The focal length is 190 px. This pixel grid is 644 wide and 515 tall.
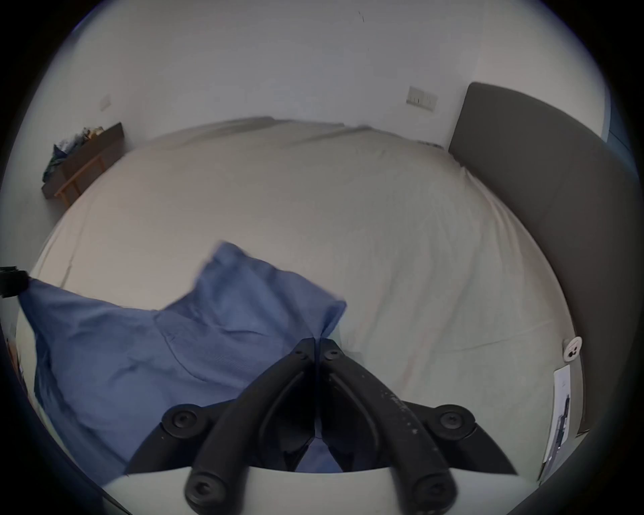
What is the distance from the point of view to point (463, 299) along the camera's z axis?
0.784 feet

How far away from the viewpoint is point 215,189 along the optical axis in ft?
1.16

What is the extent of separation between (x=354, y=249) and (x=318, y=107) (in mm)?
947

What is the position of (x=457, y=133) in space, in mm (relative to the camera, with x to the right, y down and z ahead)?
(787, -724, 762)

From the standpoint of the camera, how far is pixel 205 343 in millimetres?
154

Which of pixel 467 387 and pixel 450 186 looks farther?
pixel 450 186

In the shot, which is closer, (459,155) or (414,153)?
(414,153)

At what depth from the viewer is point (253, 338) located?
16.5 centimetres

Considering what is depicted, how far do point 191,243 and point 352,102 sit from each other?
1019mm

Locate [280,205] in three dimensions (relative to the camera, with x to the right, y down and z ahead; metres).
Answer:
(-0.076, -0.095, 0.330)

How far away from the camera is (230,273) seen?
0.671 feet

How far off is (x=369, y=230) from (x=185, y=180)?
45.5 centimetres

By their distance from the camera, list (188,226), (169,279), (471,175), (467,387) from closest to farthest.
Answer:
(467,387)
(169,279)
(188,226)
(471,175)

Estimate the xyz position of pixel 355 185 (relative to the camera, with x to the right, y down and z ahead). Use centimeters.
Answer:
(7.4, -16.3, 40.4)

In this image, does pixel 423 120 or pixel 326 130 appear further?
pixel 423 120

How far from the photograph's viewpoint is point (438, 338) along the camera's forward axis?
0.20 metres

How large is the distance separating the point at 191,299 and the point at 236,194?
0.789 feet

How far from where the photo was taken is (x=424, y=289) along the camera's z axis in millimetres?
245

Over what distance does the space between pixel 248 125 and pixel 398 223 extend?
33.05 inches

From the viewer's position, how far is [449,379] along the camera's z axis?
166 mm

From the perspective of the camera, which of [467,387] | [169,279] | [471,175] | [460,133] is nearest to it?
[467,387]

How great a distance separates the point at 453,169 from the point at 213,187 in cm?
92.2

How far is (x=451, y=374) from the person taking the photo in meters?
0.17
